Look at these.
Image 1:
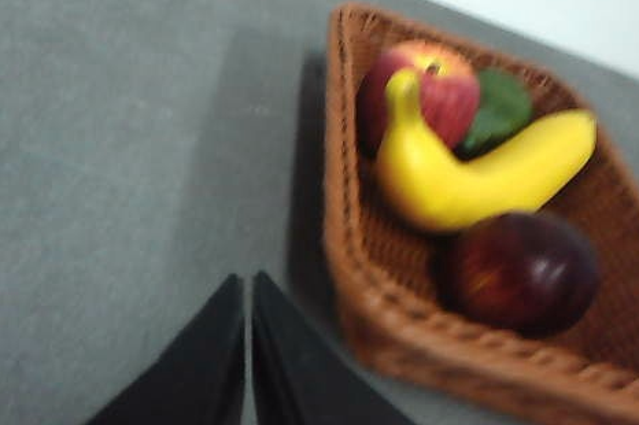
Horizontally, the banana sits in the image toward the right.
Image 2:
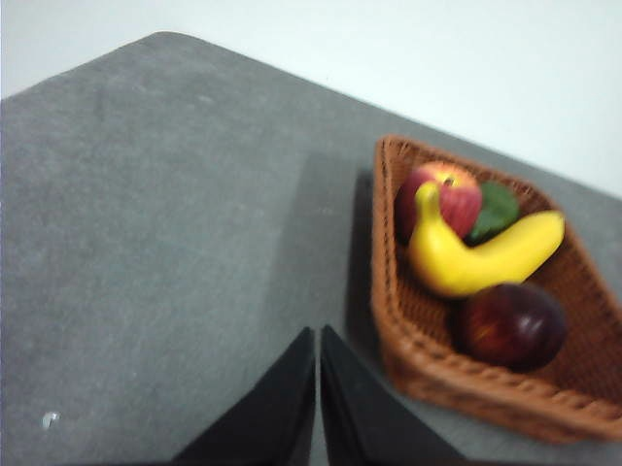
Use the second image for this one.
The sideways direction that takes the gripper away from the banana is left.
